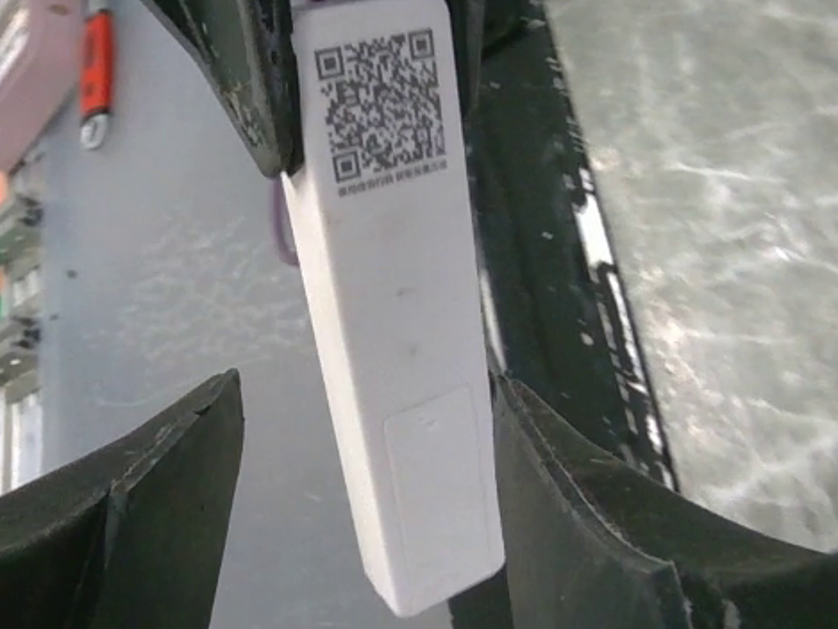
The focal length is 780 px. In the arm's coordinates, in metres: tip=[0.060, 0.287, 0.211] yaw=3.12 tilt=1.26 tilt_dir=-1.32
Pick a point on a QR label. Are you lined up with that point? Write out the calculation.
QR label: pixel (377, 74)
Spot straight below the gripper: (717, 458)
Offset right in the picture ≈ 0.014 m (as if seen from straight overhead; perspective puts the point's pixel left of the landing spot)
Offset up in the picture ≈ 0.057 m
Picture right, in the arm's axes = (cos(yaw), sin(yaw)) = (cos(3.12), sin(3.12)) = (-1.000, 0.022)
Picture up, in the arm's axes = (-sin(yaw), cos(yaw)) = (-0.022, -1.000)
Move = offset right × picture right + offset up × picture up = 0.014 × (-1.000, 0.022) + 0.057 × (-0.022, -1.000) = (-0.015, -0.057) m
Goal = tip + move = (0.060, 0.287) + (-0.015, -0.057) = (0.045, 0.230) m
Distance to move = √((-0.015)² + (-0.057)²) = 0.059 m
Lined up (within 0.02 m)? 0.059 ≥ 0.02, so no
